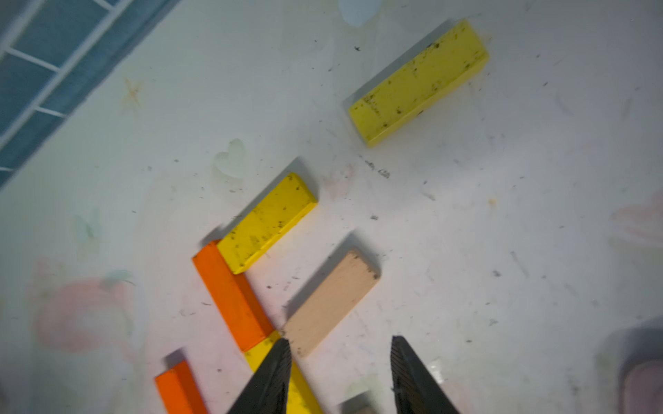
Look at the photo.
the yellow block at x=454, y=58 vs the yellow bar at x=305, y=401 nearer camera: yellow block
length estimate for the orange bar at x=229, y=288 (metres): 0.091
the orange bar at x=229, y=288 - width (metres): 0.033
